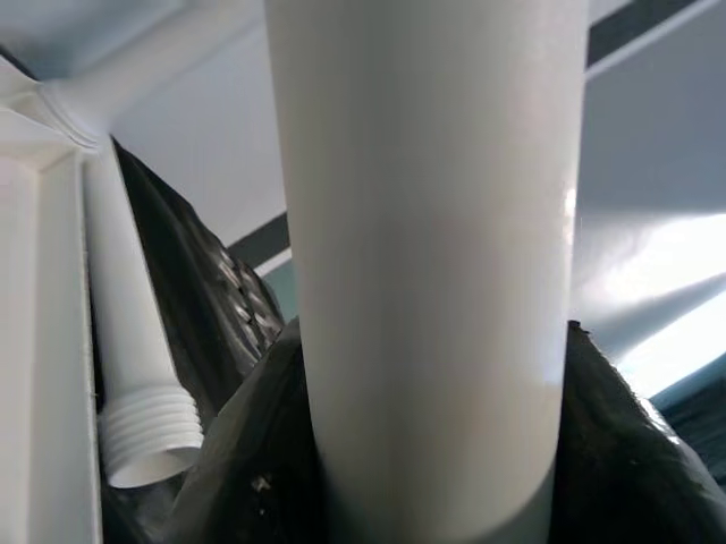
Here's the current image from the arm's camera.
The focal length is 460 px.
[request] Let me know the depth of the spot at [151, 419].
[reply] 22.8 cm
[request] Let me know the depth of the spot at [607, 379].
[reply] 6.2 cm
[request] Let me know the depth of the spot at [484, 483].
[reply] 5.7 cm
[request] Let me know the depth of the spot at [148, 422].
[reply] 22.7 cm
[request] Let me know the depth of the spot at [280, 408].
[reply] 6.1 cm
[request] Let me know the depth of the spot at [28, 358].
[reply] 19.7 cm
